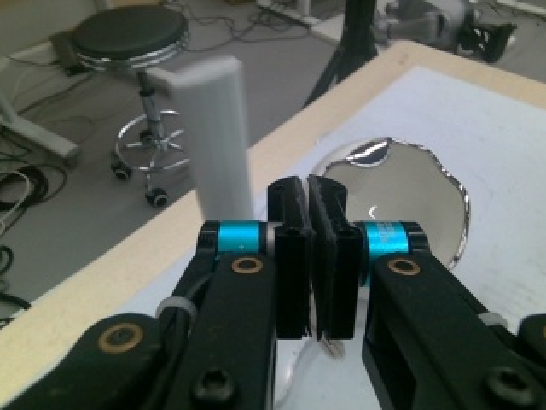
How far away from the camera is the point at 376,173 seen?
0.940 ft

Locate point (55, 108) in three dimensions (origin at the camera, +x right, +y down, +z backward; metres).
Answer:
(-0.976, -0.433, -1.650)

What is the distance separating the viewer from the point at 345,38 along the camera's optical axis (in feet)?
4.090

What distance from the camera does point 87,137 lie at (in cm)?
151.4

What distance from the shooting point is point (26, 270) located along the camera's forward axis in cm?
110.8

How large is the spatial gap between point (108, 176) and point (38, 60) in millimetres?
1091

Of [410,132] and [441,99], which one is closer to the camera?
[410,132]

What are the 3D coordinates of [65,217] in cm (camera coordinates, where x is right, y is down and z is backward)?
(-69.7, 4.3, -123.8)

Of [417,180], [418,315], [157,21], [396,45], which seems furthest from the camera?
[157,21]

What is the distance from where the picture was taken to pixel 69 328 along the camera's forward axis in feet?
1.098

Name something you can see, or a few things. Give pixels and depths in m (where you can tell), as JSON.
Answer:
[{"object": "post", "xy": [215, 135]}, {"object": "bowl", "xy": [400, 200], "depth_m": 0.331}]

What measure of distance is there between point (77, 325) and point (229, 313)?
0.337 meters

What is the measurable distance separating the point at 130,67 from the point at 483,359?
1026 mm

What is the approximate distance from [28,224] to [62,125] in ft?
1.774

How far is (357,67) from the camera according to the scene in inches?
51.22

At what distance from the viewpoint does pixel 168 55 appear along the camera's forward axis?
961mm

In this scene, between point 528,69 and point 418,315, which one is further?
point 528,69

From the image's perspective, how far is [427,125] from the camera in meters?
0.500
